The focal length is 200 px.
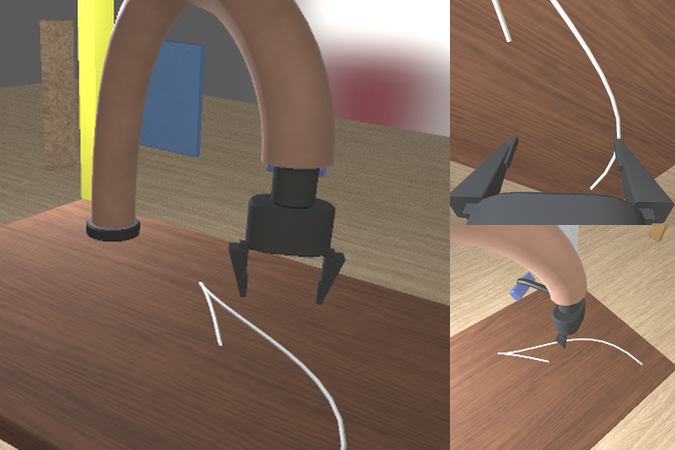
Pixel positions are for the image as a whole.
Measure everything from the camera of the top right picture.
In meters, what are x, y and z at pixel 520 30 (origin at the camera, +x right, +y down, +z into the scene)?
(-0.042, -0.082, 0.201)

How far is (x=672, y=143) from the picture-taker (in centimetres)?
27.3

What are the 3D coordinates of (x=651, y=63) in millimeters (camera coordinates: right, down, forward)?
(96, -53, 206)

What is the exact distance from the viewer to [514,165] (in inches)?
13.26

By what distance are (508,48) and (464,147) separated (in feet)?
0.621

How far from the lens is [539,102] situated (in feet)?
0.829

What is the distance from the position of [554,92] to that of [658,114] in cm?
13.6

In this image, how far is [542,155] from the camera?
0.315 metres

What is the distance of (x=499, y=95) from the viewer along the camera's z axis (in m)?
0.252

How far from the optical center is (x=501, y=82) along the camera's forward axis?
24.0 centimetres

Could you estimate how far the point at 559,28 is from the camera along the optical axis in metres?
0.195

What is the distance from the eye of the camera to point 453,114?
279mm

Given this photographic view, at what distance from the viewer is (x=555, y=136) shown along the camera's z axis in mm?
287

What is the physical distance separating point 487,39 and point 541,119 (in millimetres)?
115

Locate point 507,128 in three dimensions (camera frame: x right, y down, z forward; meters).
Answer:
(-0.078, 0.023, 0.286)
